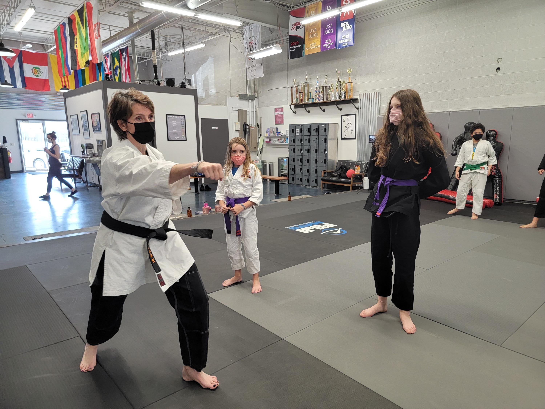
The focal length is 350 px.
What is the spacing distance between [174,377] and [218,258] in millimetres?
2086

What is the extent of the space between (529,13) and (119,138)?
844 centimetres

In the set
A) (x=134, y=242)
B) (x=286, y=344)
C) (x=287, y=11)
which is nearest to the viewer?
(x=134, y=242)

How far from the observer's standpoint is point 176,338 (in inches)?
94.3

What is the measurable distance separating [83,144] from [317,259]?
26.9 ft

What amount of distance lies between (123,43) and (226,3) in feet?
10.6

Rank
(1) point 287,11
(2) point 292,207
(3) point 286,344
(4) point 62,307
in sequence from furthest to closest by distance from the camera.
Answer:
(1) point 287,11 → (2) point 292,207 → (4) point 62,307 → (3) point 286,344

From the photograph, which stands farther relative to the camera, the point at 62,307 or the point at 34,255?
the point at 34,255

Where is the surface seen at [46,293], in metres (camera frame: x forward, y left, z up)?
(3.11, 2.00, -0.79)

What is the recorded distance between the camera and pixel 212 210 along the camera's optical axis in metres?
6.89

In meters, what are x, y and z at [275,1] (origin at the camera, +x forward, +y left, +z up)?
(10.14, -0.08, 5.88)

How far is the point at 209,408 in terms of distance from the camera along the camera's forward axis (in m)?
1.76

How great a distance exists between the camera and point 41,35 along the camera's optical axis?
529 inches

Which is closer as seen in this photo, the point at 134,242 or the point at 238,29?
the point at 134,242

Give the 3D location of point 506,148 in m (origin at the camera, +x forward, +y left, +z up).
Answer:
(7.29, -4.88, 1.17)

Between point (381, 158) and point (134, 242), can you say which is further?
point (381, 158)

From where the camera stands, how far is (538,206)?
16.9 feet

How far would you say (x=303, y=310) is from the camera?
278cm

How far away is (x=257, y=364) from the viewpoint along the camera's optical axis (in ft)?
6.95

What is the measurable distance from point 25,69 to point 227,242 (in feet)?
38.3

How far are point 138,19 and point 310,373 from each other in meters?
14.0

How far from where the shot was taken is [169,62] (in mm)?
16328

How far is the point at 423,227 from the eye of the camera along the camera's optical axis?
539 centimetres
